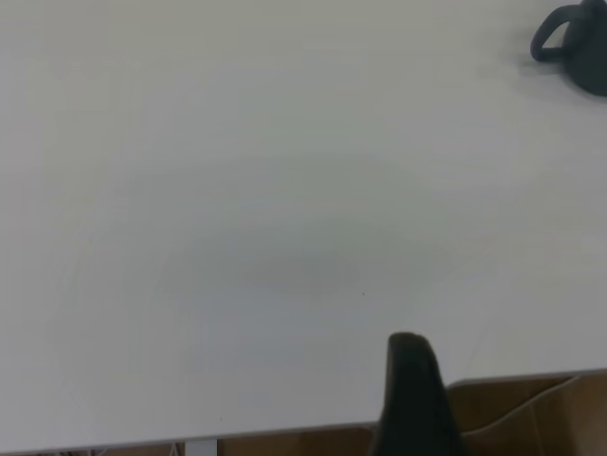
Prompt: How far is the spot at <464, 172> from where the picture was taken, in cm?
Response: 53.7cm or so.

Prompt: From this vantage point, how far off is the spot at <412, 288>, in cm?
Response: Looks like 49.3cm.

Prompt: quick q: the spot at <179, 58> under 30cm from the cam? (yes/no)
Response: no

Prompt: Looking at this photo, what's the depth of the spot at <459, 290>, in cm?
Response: About 49.0cm.

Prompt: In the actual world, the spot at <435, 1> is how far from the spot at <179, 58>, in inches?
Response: Estimated: 10.1in.

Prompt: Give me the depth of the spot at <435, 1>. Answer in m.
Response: 0.621m or so.

